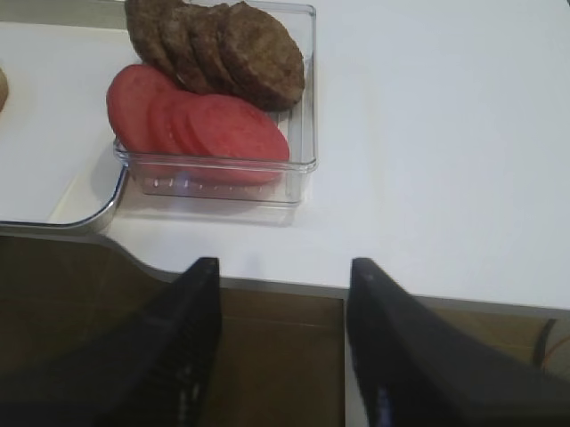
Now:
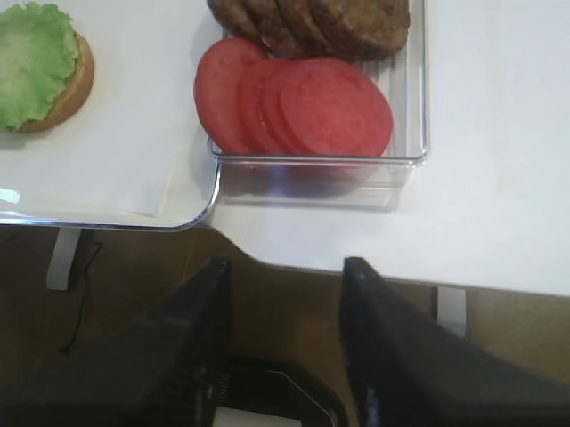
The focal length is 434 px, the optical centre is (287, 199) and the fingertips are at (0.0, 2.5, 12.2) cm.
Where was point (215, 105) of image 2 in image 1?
[127, 111]
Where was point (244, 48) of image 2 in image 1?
[159, 78]
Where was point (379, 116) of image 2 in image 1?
[278, 146]
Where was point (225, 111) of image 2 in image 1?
[136, 120]
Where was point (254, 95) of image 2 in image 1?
[164, 112]
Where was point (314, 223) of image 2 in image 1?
[214, 235]
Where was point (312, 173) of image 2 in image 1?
[214, 189]
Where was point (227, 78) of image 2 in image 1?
[140, 95]
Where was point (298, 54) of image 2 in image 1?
[208, 91]
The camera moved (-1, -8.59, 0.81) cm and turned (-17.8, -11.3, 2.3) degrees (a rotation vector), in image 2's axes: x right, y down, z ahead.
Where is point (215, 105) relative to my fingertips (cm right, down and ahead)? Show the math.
Same point in image 1: (127, 111)
Lens distortion: small
Corrected for the turn = (127, 111) rotated by (17.8, 11.3, -2.3) degrees = (200, -29)
Parallax in y = -29 - 105 = -134 px
Pixels from centre = -29 - 199 = -228 px
Depth = (focal length * move down - pixels from centre * move ahead) / parallax = (434 * (-8.59) - (-228) * 0.81) / (-134) = (-3728.06 - (-184.68)) / (-134) = -3543.38 / (-134) = 26.4 cm
Right of the camera = (x - centre x) * depth / focal length = (215 - 287) * 26.4 / 434 = -4.4 cm
Down from the camera = (y - centre y) * depth / focal length = (105 - 199) * 26.4 / 434 = -5.7 cm
Offset = (right, down, depth) - fingertips = (-4.4, -5.7, 26.4) - (0.0, 2.5, 12.2) = (-4.4, -8.2, 14.2) cm
Between the fingers? no
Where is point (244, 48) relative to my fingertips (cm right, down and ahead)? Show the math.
Same point in image 1: (159, 78)
Lens distortion: small
Corrected for the turn = (159, 78) rotated by (17.8, 11.3, -2.3) degrees = (229, -73)
Parallax in y = -73 - 48 = -121 px
Pixels from centre = -73 - 199 = -272 px
Depth = (focal length * move down - pixels from centre * move ahead) / parallax = (434 * (-8.59) - (-272) * 0.81) / (-121) = (-3728.06 - (-220.32)) / (-121) = -3507.74 / (-121) = 29.0 cm
Right of the camera = (x - centre x) * depth / focal length = (244 - 287) * 29.0 / 434 = -2.9 cm
Down from the camera = (y - centre y) * depth / focal length = (48 - 199) * 29.0 / 434 = -10.1 cm
Offset = (right, down, depth) - fingertips = (-2.9, -10.1, 29.0) - (0.0, 2.5, 12.2) = (-2.9, -12.6, 16.8) cm
Between the fingers? no
